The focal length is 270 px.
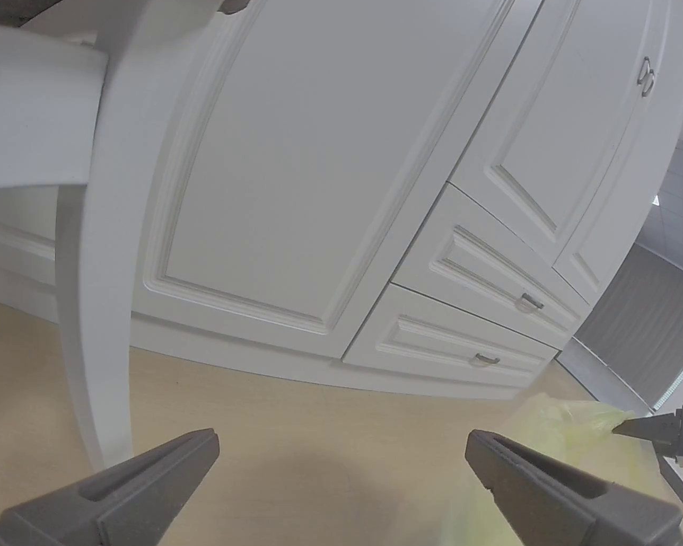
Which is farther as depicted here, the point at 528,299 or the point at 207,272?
the point at 528,299

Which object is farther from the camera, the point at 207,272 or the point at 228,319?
the point at 228,319

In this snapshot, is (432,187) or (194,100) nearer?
(194,100)

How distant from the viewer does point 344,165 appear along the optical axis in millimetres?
347

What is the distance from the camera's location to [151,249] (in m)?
0.325

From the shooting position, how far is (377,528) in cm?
29.4

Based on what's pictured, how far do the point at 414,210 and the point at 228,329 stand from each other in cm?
34.0

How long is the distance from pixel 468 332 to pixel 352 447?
13.67 inches

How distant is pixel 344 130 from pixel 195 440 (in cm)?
34.7

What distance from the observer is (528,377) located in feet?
2.597

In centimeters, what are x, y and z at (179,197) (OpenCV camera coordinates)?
(-20.1, -9.7, 30.9)

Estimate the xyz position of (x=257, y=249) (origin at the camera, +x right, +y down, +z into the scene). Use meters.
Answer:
(-0.114, -0.033, 0.368)

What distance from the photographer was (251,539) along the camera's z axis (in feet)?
0.728

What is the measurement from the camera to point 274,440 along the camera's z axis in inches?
14.61

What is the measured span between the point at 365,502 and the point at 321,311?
0.311 metres

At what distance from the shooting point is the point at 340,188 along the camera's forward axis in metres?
0.360

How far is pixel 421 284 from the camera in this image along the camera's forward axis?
0.469m

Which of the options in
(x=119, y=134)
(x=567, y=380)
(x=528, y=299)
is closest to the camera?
(x=119, y=134)

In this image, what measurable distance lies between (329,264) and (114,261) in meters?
0.330

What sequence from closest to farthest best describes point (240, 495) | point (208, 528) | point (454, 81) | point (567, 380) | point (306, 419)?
point (208, 528) → point (240, 495) → point (454, 81) → point (306, 419) → point (567, 380)

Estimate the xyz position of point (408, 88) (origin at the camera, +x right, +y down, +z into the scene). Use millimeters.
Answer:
(85, -241, 319)

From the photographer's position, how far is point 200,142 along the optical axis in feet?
0.946

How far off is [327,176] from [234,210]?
12.6 cm
